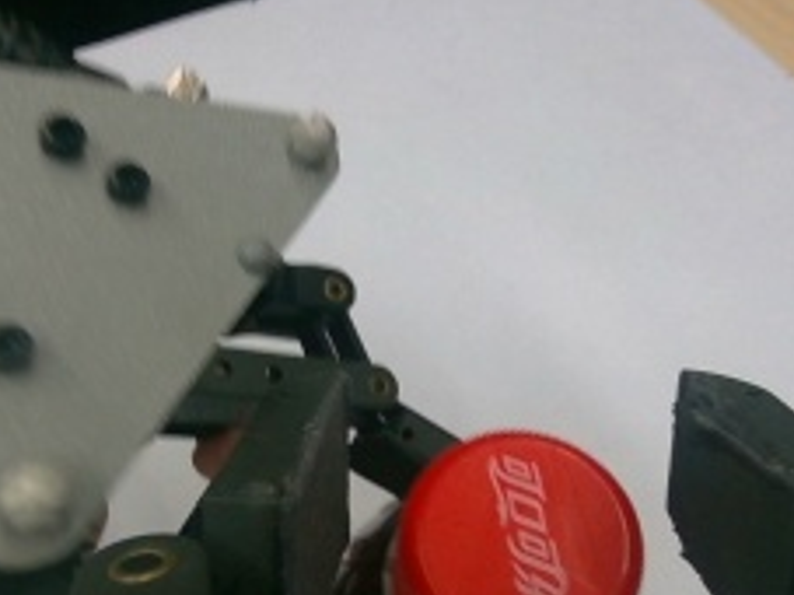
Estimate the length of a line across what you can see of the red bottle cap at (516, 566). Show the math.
Real size: about 2.4 cm
Edges: (395, 549), (637, 583)
Apparent size = sqrt((637 - 395)^2 + (583 - 549)^2) = 244 px
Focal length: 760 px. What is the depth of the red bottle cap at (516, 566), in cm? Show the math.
Distance = focal length * real size / apparent size = 760 * 2.4 / 244 = 7.5 cm
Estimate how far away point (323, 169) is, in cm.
7.8
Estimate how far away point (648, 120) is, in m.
0.404
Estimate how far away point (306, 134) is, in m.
0.075
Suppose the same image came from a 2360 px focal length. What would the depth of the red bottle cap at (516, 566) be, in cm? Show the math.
Distance = focal length * real size / apparent size = 2360 * 2.4 / 244 = 23.2 cm
